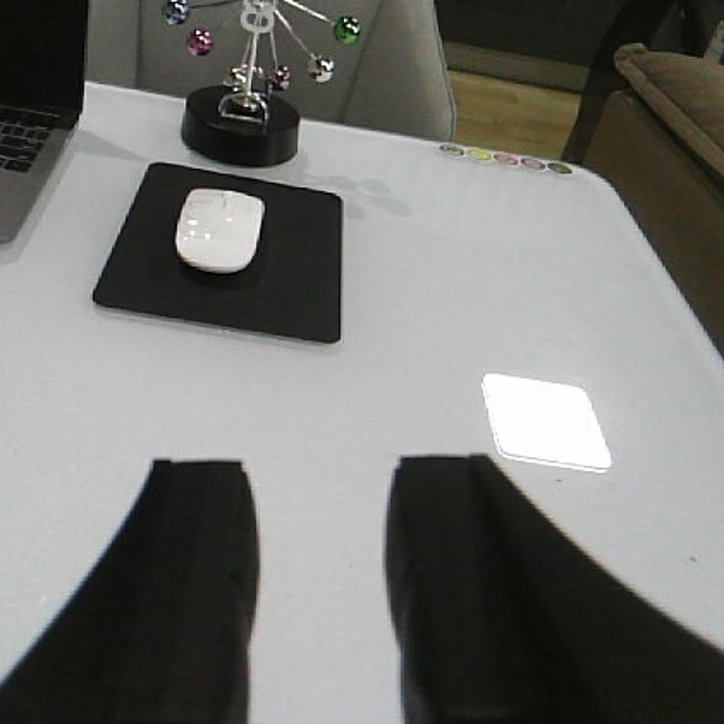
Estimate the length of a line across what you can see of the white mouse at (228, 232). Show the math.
Physical size ≈ 5.8 cm
Opposite edges: (178, 222), (258, 238)
Size in the image = √((258 − 178)² + (238 − 222)²) = 82 px
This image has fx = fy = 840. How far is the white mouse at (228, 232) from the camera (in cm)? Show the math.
Distance = focal length × physical size ÷ size in the image = 840 × 5.8 ÷ 82 = 59.4 cm
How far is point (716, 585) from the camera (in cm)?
44.7
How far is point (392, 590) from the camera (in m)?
0.101
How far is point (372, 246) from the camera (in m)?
0.664
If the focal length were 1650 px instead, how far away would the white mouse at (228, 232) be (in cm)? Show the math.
Distance = focal length × physical size ÷ size in the image = 1650 × 5.8 ÷ 82 = 116.7 cm
